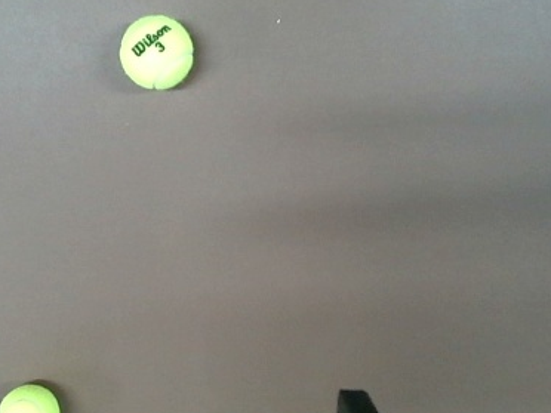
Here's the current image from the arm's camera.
Work out how far the point at (x=25, y=253) is from the camera's viewpoint.
Answer:
59.9 cm
From the camera, how far is the point at (x=254, y=67)?
Answer:
58.0 cm
the depth at the point at (x=520, y=230)?
Answer:
65.5 cm
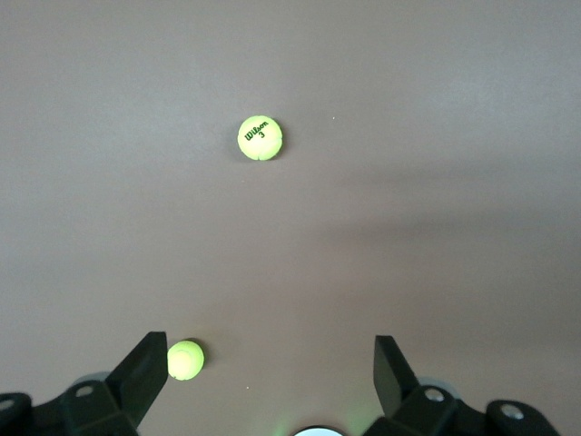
Work out how far the point at (x=159, y=98) is from the camera's viewpoint.
Answer:
57.2 cm
From the camera, how far is the point at (x=229, y=269)?
Answer:
63.5 cm
the depth at the point at (x=47, y=299)?
Answer:
65.1 cm
